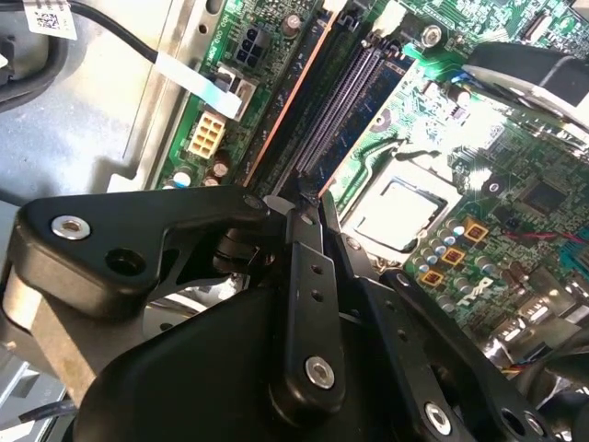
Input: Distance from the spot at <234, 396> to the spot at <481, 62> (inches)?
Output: Roughly 5.0 in in a straight line.
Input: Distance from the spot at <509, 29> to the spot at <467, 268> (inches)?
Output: Roughly 5.1 in in a straight line.
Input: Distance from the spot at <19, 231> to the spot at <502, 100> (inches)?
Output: Roughly 5.6 in in a straight line.
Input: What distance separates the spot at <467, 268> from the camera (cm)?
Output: I'd say 22.0 cm.
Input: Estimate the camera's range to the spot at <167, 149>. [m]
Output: It's about 0.180 m away.
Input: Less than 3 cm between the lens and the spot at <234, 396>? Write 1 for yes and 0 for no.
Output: 0
